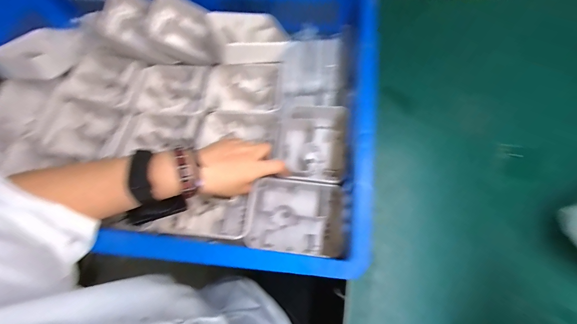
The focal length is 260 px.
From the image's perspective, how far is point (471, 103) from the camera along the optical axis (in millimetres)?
550

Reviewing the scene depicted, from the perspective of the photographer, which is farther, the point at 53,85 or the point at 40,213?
the point at 53,85

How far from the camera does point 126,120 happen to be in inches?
17.18

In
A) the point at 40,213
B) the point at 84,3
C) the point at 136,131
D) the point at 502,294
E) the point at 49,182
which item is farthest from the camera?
the point at 84,3

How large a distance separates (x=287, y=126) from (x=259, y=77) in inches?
4.56

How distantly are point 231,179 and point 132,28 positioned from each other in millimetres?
380

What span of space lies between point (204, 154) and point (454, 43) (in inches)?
21.91

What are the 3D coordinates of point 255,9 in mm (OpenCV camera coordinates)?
(-61, -282, 476)

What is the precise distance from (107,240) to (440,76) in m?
0.665

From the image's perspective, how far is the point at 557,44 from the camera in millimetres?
462

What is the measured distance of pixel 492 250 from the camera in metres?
0.382

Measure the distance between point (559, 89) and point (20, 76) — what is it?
952 mm

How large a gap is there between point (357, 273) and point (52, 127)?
1.735 feet

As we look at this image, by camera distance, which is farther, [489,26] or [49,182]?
[489,26]

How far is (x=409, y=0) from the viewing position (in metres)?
0.502

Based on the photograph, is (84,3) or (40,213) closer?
(40,213)

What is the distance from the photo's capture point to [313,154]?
0.423 meters

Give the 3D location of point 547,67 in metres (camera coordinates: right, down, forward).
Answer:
(0.477, -0.174, 0.474)

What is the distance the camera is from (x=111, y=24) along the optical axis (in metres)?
0.452

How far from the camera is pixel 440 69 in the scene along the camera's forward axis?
1.837 ft

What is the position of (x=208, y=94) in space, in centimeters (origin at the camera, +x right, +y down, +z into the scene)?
(-14.0, -11.9, 44.9)

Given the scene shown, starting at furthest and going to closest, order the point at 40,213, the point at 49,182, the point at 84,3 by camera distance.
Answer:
the point at 84,3 > the point at 49,182 > the point at 40,213

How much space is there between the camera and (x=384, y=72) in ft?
1.905
